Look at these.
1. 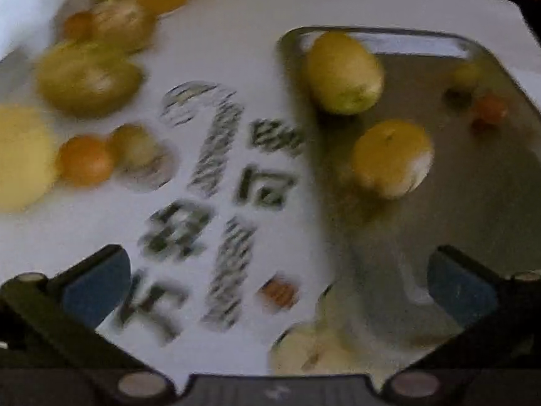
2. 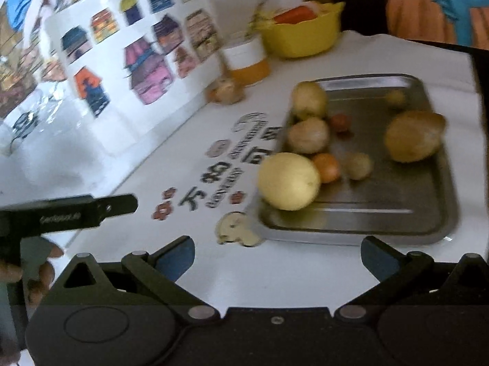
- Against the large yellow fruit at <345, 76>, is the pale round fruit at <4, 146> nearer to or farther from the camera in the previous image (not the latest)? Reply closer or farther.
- Closer
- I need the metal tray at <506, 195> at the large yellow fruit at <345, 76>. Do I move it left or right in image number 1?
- Left
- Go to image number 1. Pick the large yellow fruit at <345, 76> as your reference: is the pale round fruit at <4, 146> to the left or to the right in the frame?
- Left
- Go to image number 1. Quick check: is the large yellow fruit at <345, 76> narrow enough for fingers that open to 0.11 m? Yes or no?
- Yes
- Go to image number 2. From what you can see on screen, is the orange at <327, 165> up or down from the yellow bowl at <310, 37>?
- Down
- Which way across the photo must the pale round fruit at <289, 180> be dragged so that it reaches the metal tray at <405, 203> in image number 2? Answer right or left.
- Right
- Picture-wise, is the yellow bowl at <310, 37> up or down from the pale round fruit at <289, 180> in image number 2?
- Up
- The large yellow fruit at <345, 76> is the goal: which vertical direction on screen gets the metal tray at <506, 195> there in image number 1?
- Up
